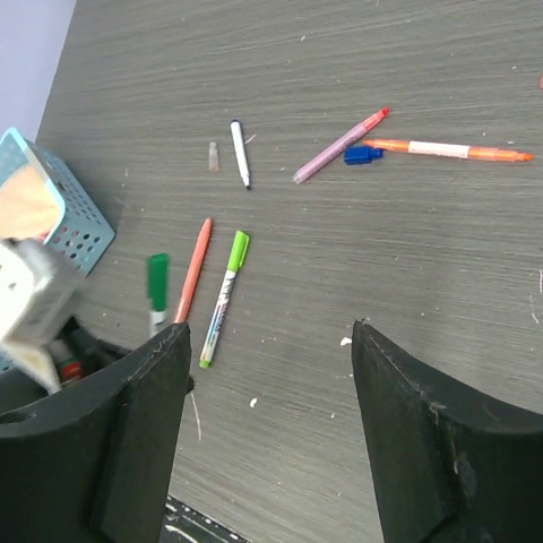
Moving the blue basket at (82, 234) the least distance sideways to touch a side border, which border, left or right, would it touch?
left
Which way would a fan aimed from the pink pen at (359, 130) at the light green pen at (240, 243) push the air, right or left as seen by the camera?
left
To start with the leftmost of the two items in the image, which should the arm pick up, the pink pen at (359, 130) or the light green pen at (240, 243)?
the light green pen
If pixels are streamed from the bottom row upward, does the light green pen at (240, 243) arrive after the pink pen at (359, 130)?
no
